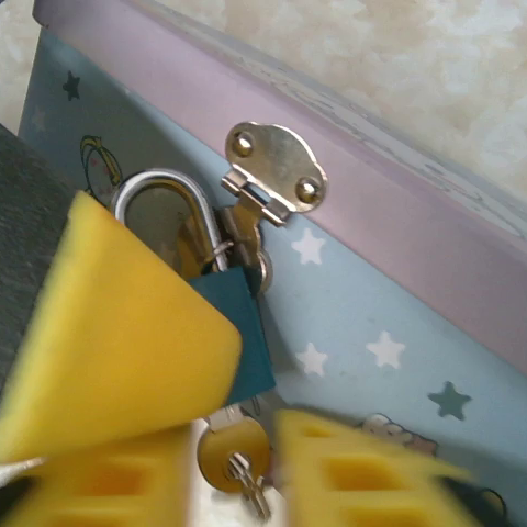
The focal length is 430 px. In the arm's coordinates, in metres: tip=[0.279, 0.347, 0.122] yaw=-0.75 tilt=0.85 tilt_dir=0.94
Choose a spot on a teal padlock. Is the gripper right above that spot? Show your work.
Teal padlock: at (223, 288)
Where the gripper would land: (237, 431)
Gap right in the picture ≈ 0.001 m
Gap up in the picture ≈ 0.025 m
Picture right, in the arm's axes = (cos(yaw), sin(yaw)) = (cos(-0.75), sin(-0.75)) = (0.732, -0.682)
Picture up, in the arm's axes = (-sin(yaw), cos(yaw)) = (0.682, 0.732)
Move = gap right · picture right + gap up · picture up = 0.001 · (0.732, -0.682) + 0.025 · (0.682, 0.732) = (0.018, 0.018) m
Goal = tip + move = (0.279, 0.347) + (0.018, 0.018) = (0.297, 0.365) m
Distance to move = √(0.018² + 0.018²) = 0.025 m
Lined up (within 0.02 m)? 0.025 ≥ 0.02, so no
